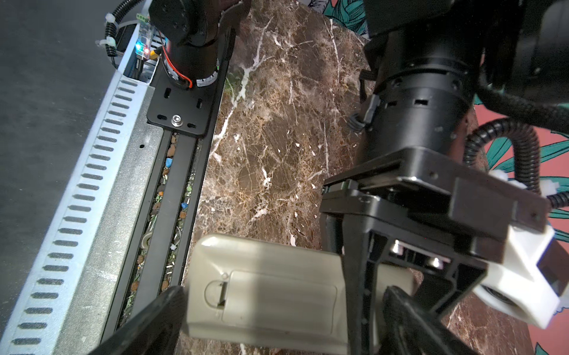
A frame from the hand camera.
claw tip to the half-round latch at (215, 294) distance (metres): 0.032
